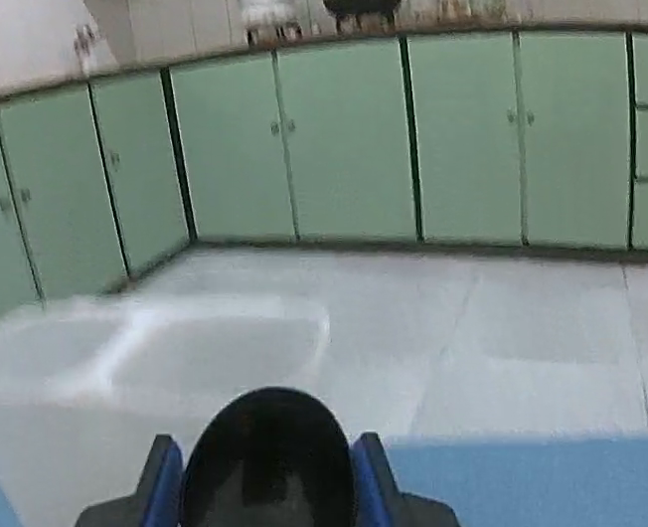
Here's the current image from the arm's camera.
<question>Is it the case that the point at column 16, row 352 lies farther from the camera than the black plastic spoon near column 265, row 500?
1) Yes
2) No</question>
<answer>1</answer>
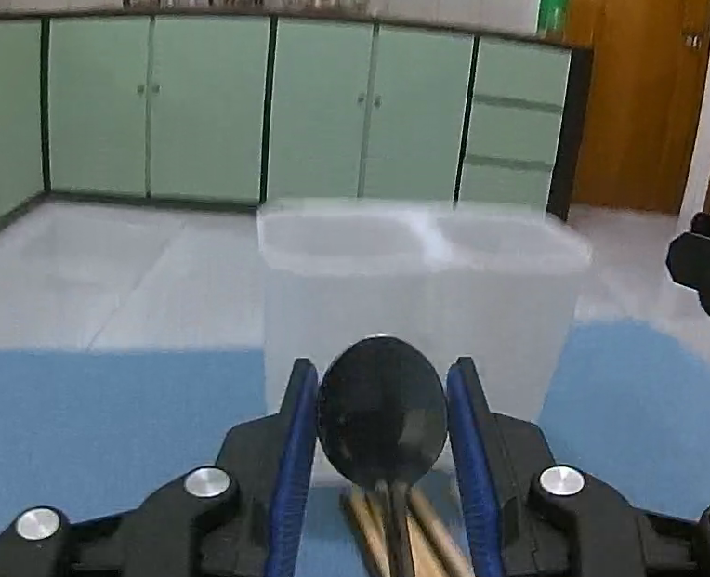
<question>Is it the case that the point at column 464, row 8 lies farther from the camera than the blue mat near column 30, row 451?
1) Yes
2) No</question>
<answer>1</answer>
